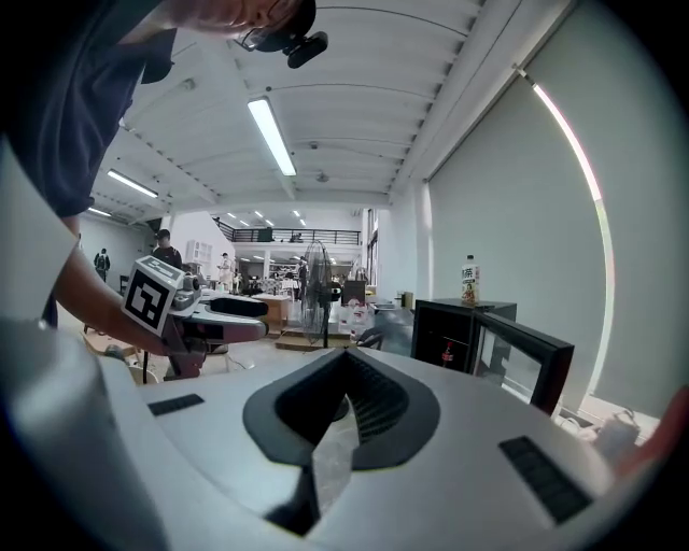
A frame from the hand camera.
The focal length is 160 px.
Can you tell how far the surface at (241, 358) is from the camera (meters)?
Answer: It's about 1.834 m away.
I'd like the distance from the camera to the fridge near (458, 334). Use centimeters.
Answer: The depth is 67.6 cm.
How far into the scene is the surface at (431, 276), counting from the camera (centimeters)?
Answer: 205.0 cm.
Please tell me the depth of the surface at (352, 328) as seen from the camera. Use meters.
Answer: 2.596 m, roughly.
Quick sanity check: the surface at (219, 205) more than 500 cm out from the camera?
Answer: No
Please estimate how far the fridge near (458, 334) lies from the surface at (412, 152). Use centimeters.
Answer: Just about 233.1 cm.
